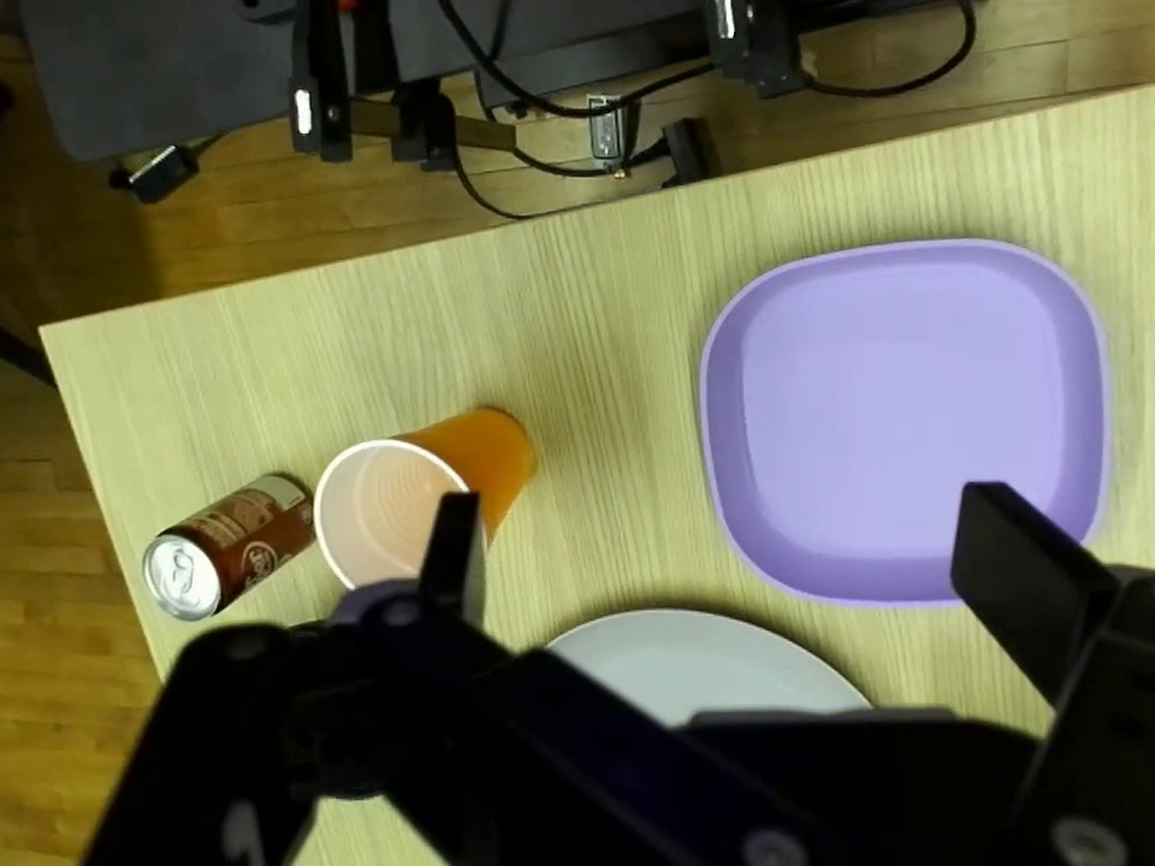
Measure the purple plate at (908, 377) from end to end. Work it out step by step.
True span ≈ 18.3 cm
Opposite edges: (891, 244), (921, 603)
Span in the image = √((921 − 891)² + (603 − 244)²) = 360 px
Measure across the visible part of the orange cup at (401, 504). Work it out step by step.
True span ≈ 12.8 cm
Opposite edges: (316, 530), (533, 466)
Span in the image = √((533 − 316)² + (530 − 466)²) = 226 px
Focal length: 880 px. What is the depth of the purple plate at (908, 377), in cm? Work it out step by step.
Distance = focal length × true span ÷ span in the image = 880 × 18.3 ÷ 360 = 44.7 cm
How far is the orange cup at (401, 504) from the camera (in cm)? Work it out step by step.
Distance = focal length × true span ÷ span in the image = 880 × 12.8 ÷ 226 = 49.8 cm
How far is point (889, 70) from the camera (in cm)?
106.3
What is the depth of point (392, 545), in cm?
47.5
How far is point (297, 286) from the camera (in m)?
0.543
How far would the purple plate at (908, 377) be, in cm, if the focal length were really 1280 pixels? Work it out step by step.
Distance = focal length × true span ÷ span in the image = 1280 × 18.3 ÷ 360 = 65.1 cm
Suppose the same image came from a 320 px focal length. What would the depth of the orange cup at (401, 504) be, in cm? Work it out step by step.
Distance = focal length × true span ÷ span in the image = 320 × 12.8 ÷ 226 = 18.1 cm
